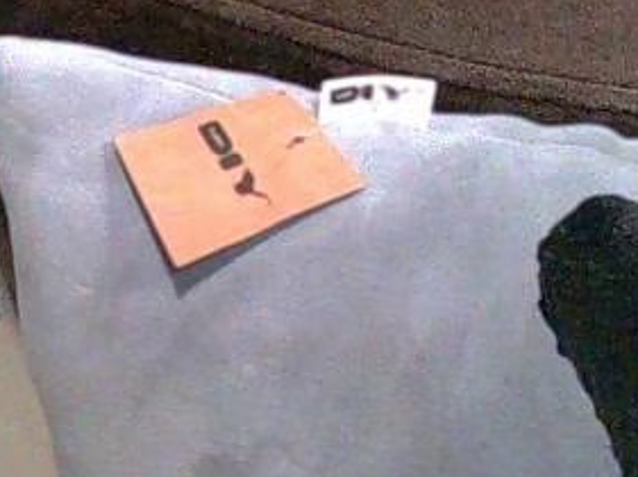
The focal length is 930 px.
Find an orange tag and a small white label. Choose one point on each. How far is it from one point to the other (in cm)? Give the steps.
Orange tag: at (223, 173), depth ≈ 23.8 cm
Small white label: at (355, 101), depth ≈ 24.9 cm
Difference across the image ≈ 4.1 cm
Depth difference = 24.9 - 23.8 = 1.1 cm
Total distance = sqrt(difference across the image^2 + depth difference^2) = sqrt(4.1^2 + 1.1^2) = 4.2 cm
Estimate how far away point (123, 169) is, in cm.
24.6
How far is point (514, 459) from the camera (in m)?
0.201
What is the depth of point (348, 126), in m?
0.244
